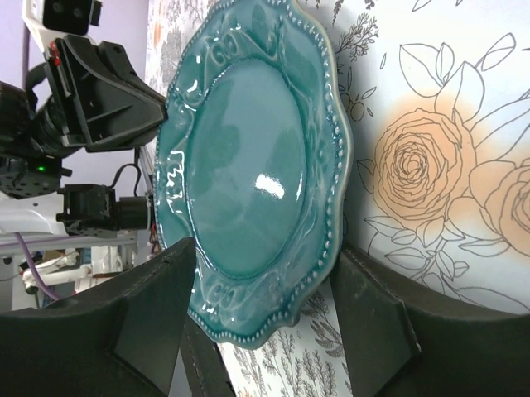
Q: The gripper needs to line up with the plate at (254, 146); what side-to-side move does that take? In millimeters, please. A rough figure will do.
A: 5 millimeters to the left
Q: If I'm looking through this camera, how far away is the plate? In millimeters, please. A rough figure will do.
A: roughly 191 millimeters
